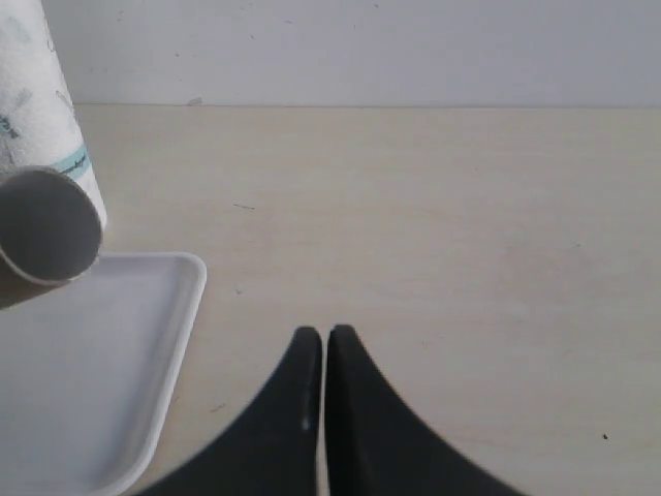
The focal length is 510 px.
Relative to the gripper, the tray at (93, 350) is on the left.
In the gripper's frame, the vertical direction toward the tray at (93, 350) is down.
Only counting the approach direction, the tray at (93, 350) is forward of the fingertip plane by 19.0 cm.
